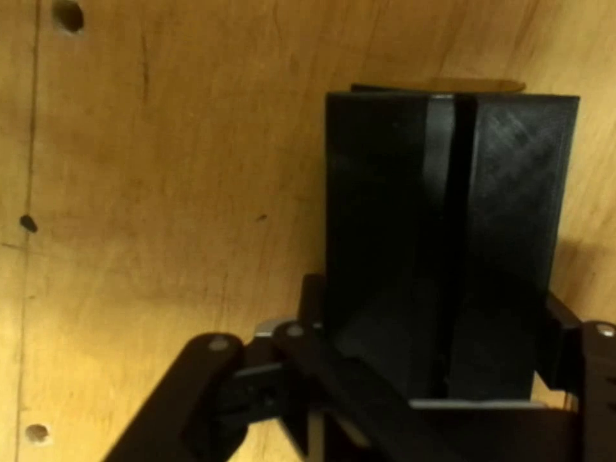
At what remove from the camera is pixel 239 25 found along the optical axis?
0.143 m

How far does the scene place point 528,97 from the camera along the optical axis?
11.8 centimetres

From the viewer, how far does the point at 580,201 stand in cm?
15.0

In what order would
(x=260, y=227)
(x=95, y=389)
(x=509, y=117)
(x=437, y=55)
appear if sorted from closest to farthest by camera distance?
(x=509, y=117) < (x=437, y=55) < (x=260, y=227) < (x=95, y=389)

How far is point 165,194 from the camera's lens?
0.162 m

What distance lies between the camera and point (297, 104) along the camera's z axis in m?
0.149

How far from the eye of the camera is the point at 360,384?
0.303 ft

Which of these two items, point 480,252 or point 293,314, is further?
point 293,314

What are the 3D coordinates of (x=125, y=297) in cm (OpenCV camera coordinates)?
(-6.6, 2.4, 17.5)

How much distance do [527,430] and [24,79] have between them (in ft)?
0.559

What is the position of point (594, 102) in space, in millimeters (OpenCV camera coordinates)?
(88, -39, 141)

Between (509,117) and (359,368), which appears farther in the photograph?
(509,117)

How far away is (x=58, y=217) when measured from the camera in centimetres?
16.8

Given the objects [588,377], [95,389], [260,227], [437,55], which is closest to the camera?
[588,377]

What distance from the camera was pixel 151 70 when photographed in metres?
0.150

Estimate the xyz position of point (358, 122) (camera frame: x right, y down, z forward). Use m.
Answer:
(0.013, -0.028, 0.123)

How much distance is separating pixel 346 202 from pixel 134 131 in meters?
0.076

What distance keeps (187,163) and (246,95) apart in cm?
3.0

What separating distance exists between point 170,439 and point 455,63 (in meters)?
0.125

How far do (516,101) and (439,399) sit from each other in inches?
3.65

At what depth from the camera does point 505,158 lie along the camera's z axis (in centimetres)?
12.1

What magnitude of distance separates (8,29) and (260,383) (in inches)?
5.19
